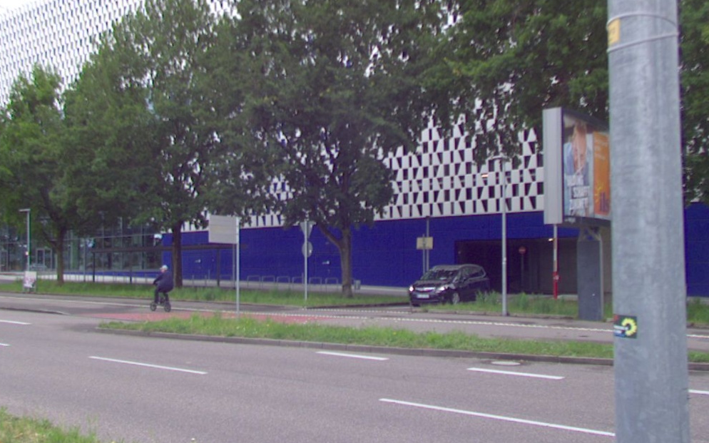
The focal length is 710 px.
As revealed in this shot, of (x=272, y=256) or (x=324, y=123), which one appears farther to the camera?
(x=272, y=256)

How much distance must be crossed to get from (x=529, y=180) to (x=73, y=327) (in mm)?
28211

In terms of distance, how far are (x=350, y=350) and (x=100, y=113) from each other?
2643cm

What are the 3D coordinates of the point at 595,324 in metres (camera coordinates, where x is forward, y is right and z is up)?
(19.00, 6.22, -2.62)

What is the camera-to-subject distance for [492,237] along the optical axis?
4226cm

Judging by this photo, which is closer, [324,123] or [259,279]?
[324,123]

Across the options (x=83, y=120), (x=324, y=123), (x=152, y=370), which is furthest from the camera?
(x=83, y=120)

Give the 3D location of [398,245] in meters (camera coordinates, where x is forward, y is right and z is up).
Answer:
(45.70, 2.73, -1.46)

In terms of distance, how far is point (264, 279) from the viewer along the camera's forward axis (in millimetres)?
51697

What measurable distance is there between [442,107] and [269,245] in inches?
883

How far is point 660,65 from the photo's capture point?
197cm

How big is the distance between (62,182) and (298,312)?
704 inches

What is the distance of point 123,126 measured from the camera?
33.9 metres

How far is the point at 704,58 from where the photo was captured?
6.45 ft

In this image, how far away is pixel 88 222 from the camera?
4595cm

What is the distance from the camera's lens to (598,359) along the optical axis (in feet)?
40.5

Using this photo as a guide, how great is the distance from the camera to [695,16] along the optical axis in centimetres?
197

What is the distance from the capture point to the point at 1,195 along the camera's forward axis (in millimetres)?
41403

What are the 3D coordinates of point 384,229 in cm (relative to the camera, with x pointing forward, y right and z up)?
(4637, 187, -50)

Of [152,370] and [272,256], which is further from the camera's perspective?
[272,256]

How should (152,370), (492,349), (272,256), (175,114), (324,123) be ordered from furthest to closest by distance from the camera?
(272,256) → (175,114) → (324,123) → (492,349) → (152,370)

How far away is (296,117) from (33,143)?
14.9 m

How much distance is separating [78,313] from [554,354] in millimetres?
18983
